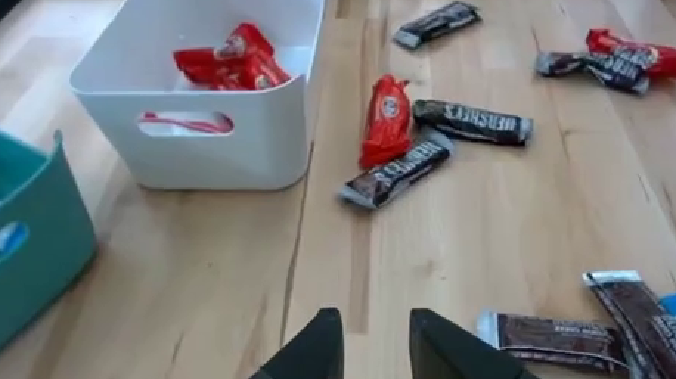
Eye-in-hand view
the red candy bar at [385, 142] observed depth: 31.5 centimetres
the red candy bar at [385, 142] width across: 3.0 centimetres
